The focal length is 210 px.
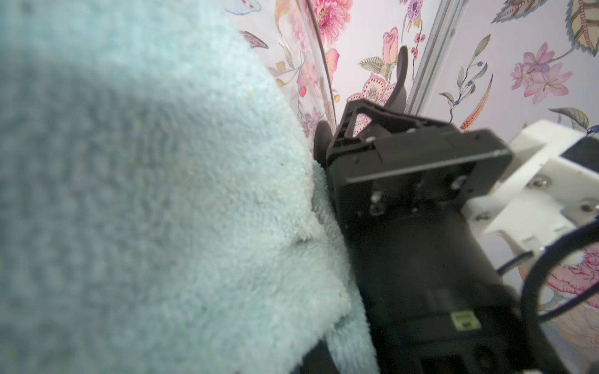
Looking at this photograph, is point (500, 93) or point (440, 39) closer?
point (500, 93)

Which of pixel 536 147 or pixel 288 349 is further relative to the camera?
pixel 536 147

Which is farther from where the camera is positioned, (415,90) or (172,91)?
(415,90)

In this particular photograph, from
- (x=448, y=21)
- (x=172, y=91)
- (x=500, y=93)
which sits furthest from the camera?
(x=448, y=21)

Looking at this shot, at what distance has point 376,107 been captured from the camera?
14.8 centimetres

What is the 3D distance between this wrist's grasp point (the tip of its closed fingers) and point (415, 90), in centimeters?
65.3

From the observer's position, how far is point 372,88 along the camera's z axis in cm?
53.4

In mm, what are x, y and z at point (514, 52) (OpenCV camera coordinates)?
(427, -239, 411)

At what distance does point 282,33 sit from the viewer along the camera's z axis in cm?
38.6

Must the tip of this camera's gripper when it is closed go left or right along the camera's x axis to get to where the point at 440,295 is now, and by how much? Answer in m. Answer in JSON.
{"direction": "right", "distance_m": 0.048}

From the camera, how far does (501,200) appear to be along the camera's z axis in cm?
9.0

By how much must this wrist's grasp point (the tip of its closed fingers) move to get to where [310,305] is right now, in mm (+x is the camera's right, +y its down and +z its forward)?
(4, -17, -34)

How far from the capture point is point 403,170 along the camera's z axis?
7.5cm

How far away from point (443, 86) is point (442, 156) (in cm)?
60.8

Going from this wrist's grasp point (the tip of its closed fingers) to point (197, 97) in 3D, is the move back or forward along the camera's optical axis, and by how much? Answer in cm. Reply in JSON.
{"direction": "back", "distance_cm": 4.6}

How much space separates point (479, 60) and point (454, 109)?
103 millimetres

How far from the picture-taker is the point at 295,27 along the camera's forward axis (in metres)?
0.390

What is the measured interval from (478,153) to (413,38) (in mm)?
578

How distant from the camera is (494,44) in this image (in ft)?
1.426

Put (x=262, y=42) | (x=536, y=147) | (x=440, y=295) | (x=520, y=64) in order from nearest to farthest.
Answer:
(x=440, y=295) → (x=536, y=147) → (x=262, y=42) → (x=520, y=64)

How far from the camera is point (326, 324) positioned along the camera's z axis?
0.206ft

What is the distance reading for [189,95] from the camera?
0.048m

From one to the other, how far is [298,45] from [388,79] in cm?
26.9

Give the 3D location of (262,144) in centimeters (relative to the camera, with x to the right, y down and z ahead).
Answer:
(-1.0, -1.0, 6.0)

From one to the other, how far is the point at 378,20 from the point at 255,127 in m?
0.532

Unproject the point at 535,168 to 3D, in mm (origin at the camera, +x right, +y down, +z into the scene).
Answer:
(110, -6, 97)
